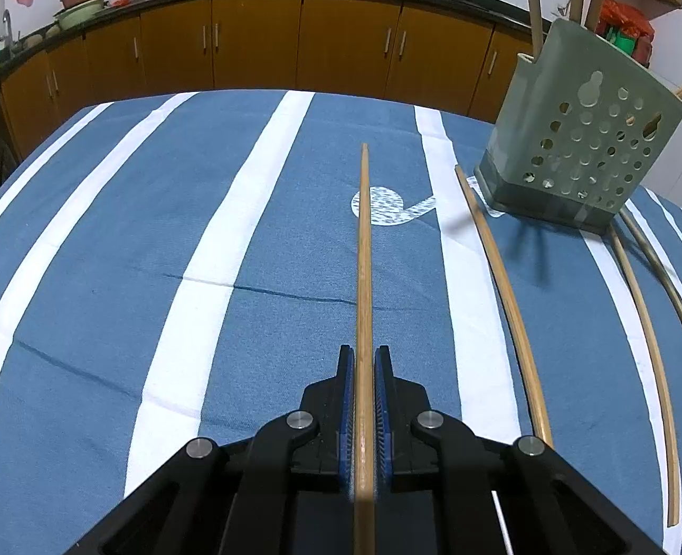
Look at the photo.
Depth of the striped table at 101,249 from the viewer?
roughly 15cm
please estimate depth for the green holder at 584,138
roughly 15cm
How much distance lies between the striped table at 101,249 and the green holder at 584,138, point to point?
roughly 31cm
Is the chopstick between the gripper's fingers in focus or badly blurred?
It is reasonably sharp and easy to make out.
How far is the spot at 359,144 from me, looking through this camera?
roughly 24cm
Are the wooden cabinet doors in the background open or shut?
They are shut.
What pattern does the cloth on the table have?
It has wide blue stripes separated by narrower white ones.
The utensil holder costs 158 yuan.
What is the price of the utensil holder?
158 yuan
